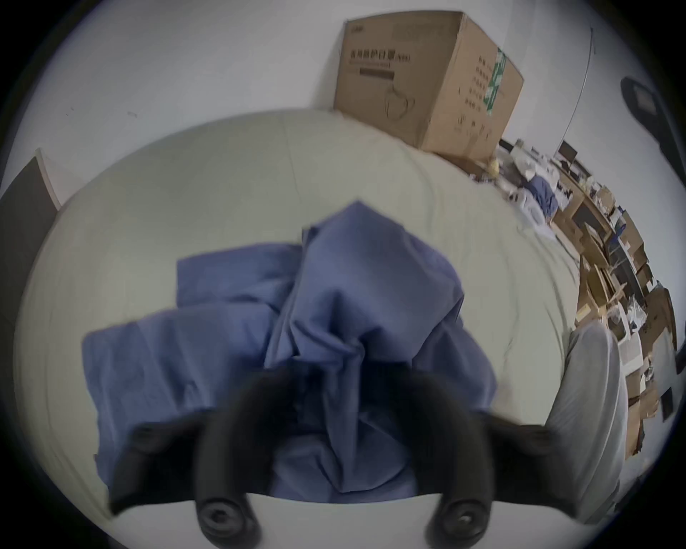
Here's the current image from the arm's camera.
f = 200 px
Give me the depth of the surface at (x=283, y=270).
21.4 centimeters.

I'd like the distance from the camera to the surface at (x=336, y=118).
61.1 centimeters.

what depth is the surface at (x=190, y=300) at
15.5 centimeters.

